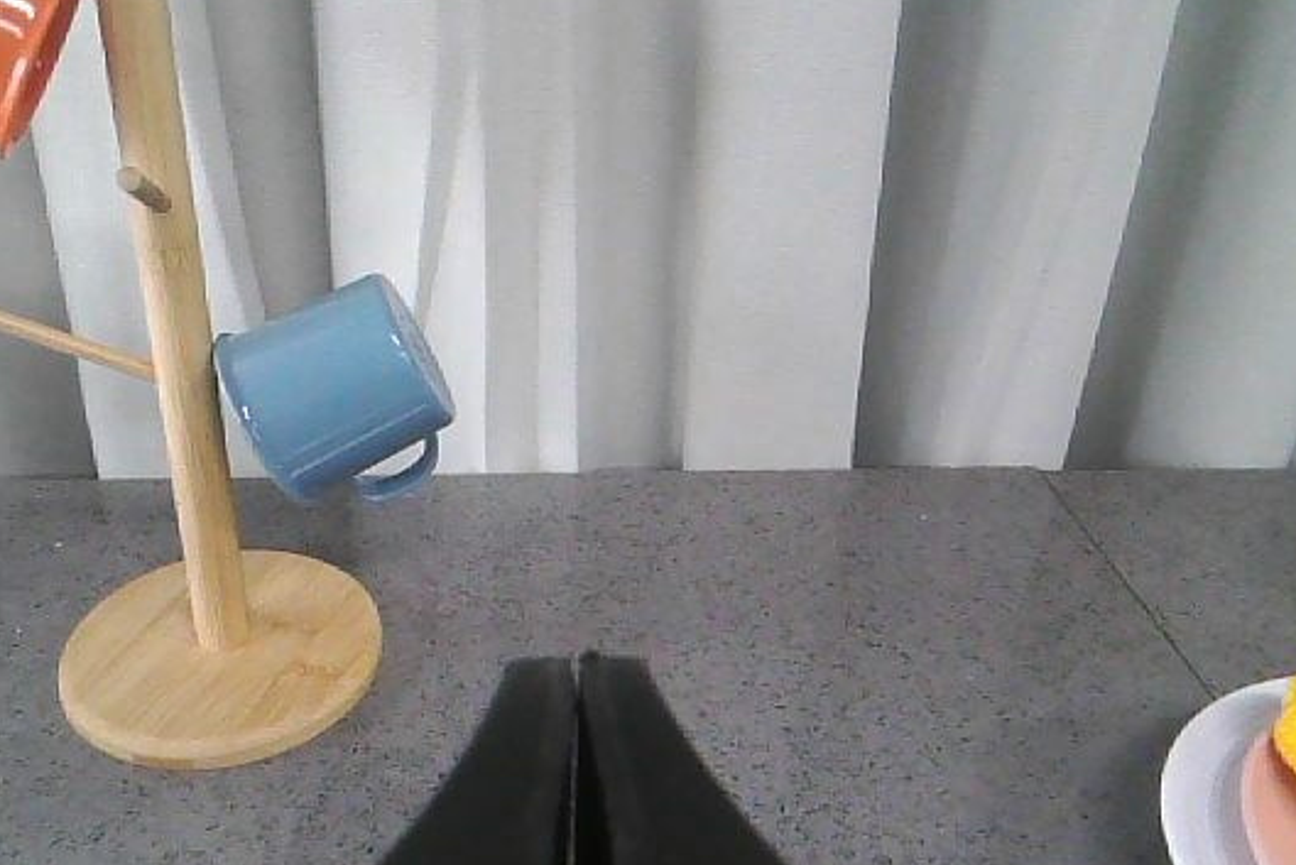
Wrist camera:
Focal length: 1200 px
How much is the width of the cup at pixel (336, 385)?
Answer:
0.076 m.
Estimate the camera's range to the cup at pixel (336, 385).
Answer:
0.445 m.
Can you estimate how far the white plate at pixel (1201, 782) is from the cup at pixel (336, 385)?
Answer:
0.339 m.
